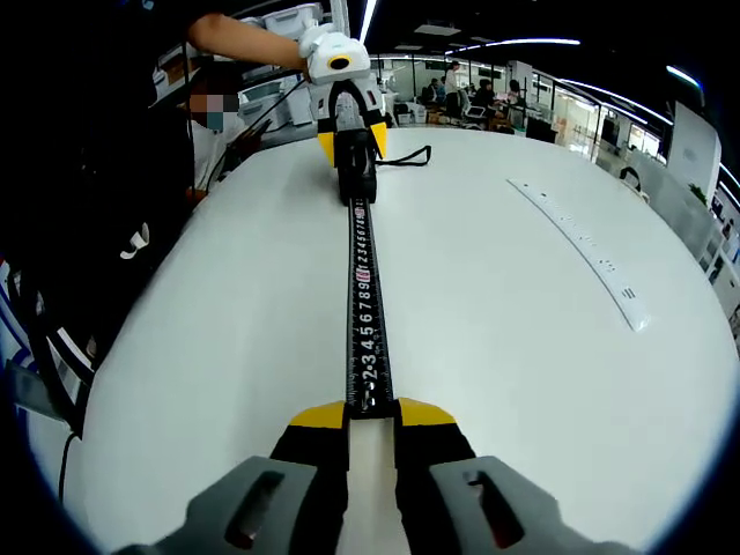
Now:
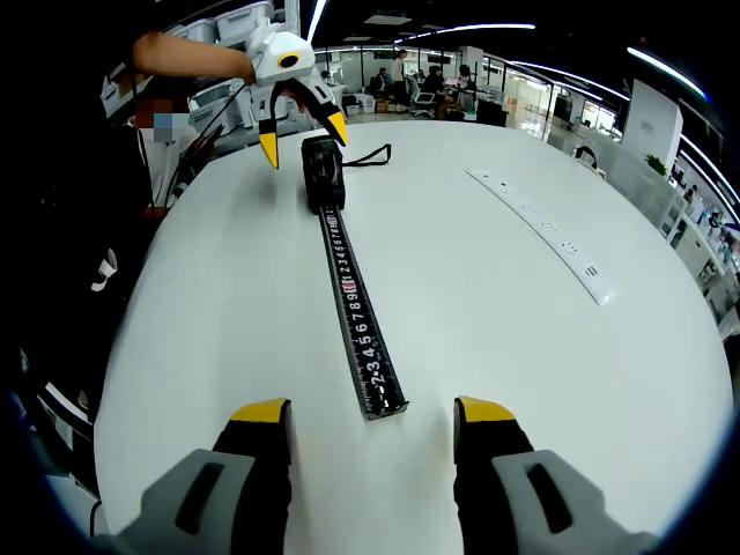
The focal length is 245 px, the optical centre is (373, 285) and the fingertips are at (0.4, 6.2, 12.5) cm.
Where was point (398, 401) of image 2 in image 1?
[386, 400]
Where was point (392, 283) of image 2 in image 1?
[414, 281]
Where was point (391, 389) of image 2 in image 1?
[382, 386]
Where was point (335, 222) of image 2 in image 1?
[363, 214]
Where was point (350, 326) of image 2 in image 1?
[355, 314]
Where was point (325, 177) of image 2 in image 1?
[355, 168]
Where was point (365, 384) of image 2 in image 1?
[355, 377]
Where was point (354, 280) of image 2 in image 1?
[369, 270]
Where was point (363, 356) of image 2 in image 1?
[361, 347]
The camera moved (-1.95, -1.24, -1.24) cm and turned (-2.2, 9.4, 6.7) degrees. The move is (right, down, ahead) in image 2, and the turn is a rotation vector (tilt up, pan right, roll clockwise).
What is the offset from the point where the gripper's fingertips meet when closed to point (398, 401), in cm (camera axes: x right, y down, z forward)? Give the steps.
In image 1: (386, 400)
Lens distortion: small
With the camera's turn undone = (386, 400) rotated by (2.2, -9.4, -6.7) degrees = (359, 389)
Disparity in x = 359 − 398 = -39 px
Pixels from centre = 359 − 373 = -14 px
Depth = (focal length × move right − pixels from centre × move ahead) ÷ disparity = (245 × (-1.95) − (-14) × (-1.24)) ÷ (-39) = (-477.75 − 17.36) ÷ (-39) = -495.11 ÷ (-39) = 12.7 cm
Right of the camera ≈ 1.4 cm
Down from the camera ≈ 6.6 cm
Offset = (right, down, depth) − fingertips = (1.4, 6.6, 12.7) − (0.4, 6.2, 12.5) = (1.0, 0.4, 0.2) cm
Between the fingers? yes
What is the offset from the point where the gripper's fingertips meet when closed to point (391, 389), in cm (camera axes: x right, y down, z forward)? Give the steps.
In image 1: (382, 386)
Lens distortion: small
With the camera's turn undone = (382, 386) rotated by (2.2, -9.4, -6.7) degrees = (353, 376)
Disparity in x = 353 − 391 = -38 px
Pixels from centre = 353 − 373 = -20 px
Depth = (focal length × move right − pixels from centre × move ahead) ÷ disparity = (245 × (-1.95) − (-20) × (-1.24)) ÷ (-38) = (-477.75 − 24.8) ÷ (-38) = -502.55 ÷ (-38) = 13.2 cm
Right of the camera ≈ 1.0 cm
Down from the camera ≈ 6.0 cm
Offset = (right, down, depth) − fingertips = (1.0, 6.0, 13.2) − (0.4, 6.2, 12.5) = (0.6, -0.2, 0.7) cm
Between the fingers? maybe
